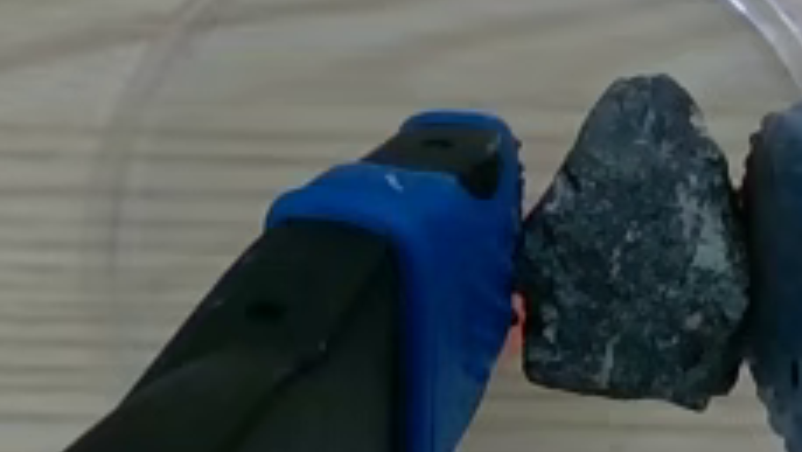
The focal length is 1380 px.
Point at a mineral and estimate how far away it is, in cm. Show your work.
Location: (635, 222)
Edge pixels: (622, 396), (646, 74)
Size in the image = √((646 − 622)² + (396 − 74)²) = 323 px
Physical size ≈ 3.3 cm
Distance from the camera = focal length × physical size ÷ size in the image = 1380 × 3.3 ÷ 323 = 14.1 cm
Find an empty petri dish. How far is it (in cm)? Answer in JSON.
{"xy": [222, 54], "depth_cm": 17.0}
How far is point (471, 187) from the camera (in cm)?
12.7
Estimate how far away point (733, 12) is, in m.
0.170
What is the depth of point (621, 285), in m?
0.135
